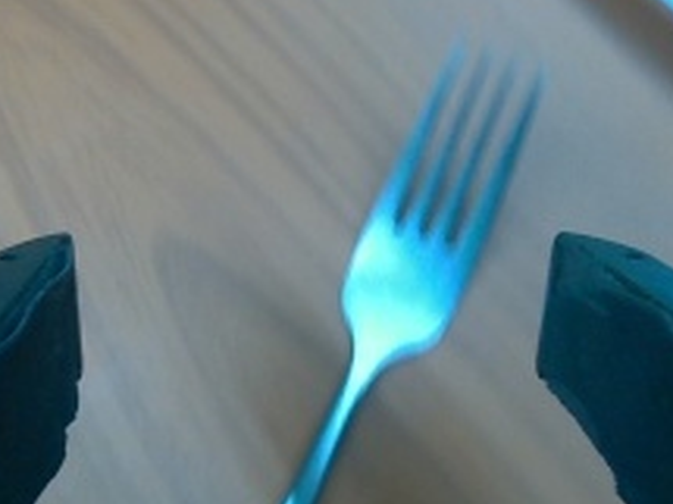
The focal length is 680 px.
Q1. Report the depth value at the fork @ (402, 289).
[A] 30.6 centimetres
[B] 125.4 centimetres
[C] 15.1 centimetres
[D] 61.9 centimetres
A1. [C]

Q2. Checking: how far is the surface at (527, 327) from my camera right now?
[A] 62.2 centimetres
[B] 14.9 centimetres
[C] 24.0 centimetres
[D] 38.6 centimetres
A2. [B]

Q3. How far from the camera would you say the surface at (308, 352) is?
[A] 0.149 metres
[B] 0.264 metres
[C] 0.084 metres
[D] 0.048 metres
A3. [A]

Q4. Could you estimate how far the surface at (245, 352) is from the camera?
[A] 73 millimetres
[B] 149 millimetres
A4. [B]

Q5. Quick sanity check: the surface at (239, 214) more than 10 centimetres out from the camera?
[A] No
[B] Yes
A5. [B]

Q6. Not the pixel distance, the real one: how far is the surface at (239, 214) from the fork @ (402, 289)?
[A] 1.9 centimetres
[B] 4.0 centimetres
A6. [B]

